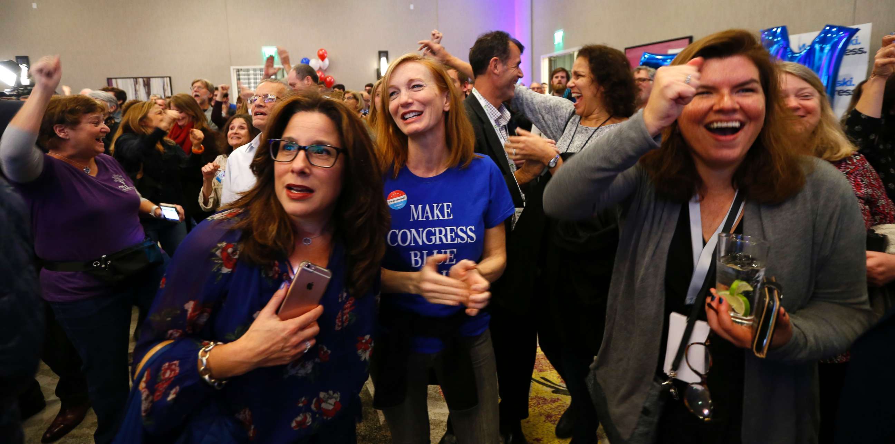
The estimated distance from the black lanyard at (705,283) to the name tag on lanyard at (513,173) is 79 centimetres.
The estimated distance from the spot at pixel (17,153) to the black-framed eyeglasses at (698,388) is 146 centimetres.
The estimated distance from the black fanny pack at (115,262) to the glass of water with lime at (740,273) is 147 centimetres.
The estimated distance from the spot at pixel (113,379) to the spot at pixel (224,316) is 85 centimetres.
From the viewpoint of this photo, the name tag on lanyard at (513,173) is 162 centimetres away.
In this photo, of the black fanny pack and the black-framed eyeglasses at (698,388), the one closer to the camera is the black-framed eyeglasses.
